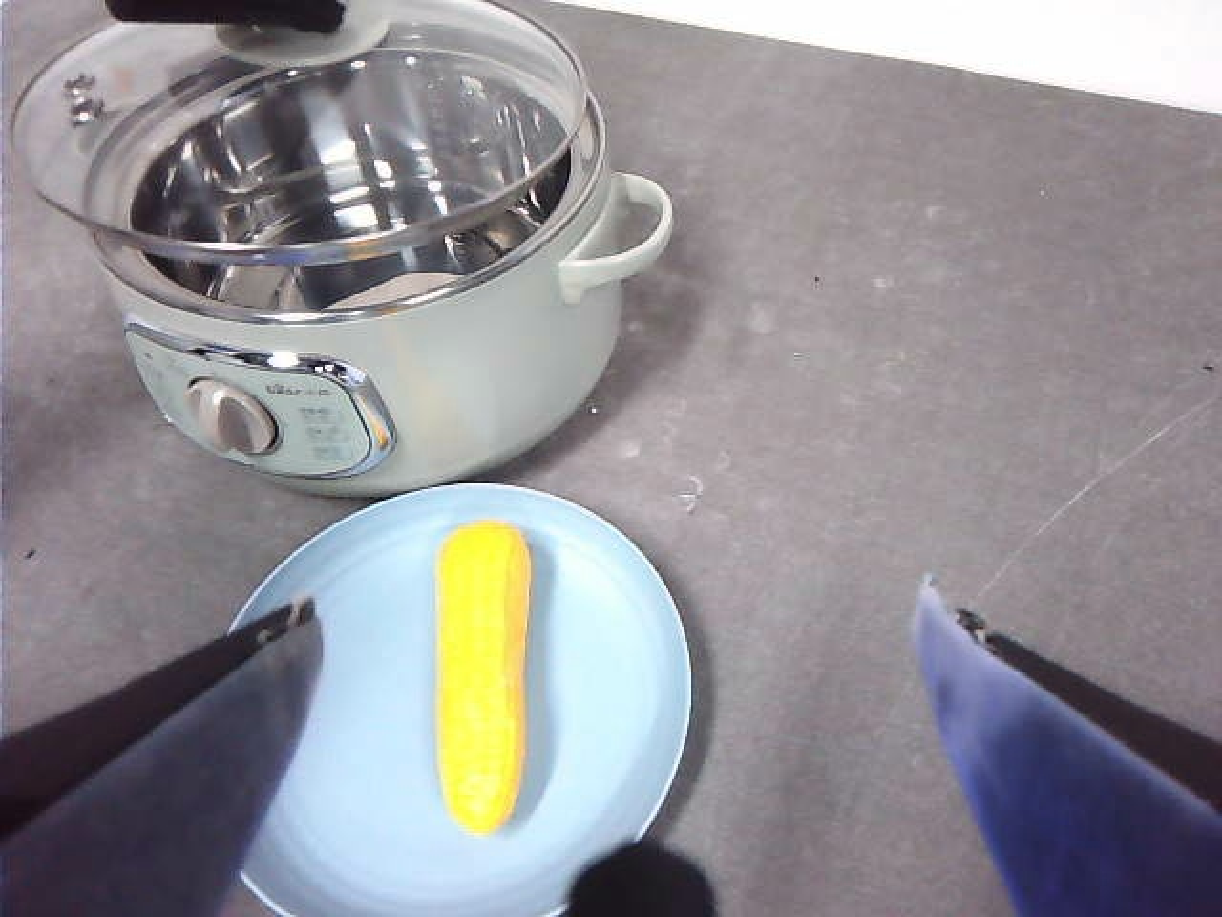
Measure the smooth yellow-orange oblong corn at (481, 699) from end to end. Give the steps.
Physical span ≈ 12.8 cm
Edge pixels: (480, 833), (484, 522)
Span in pixels = √((484 − 480)² + (833 − 522)²) = 311 px
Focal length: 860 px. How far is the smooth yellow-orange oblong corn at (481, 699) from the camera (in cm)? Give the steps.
Depth = focal length × physical span ÷ span in pixels = 860 × 12.8 ÷ 311 = 35.4 cm
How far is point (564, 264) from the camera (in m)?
0.370
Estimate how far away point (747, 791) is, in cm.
34.7
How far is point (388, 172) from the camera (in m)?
0.489
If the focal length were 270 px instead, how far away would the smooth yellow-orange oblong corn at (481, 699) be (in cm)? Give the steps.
Depth = focal length × physical span ÷ span in pixels = 270 × 12.8 ÷ 311 = 11.1 cm
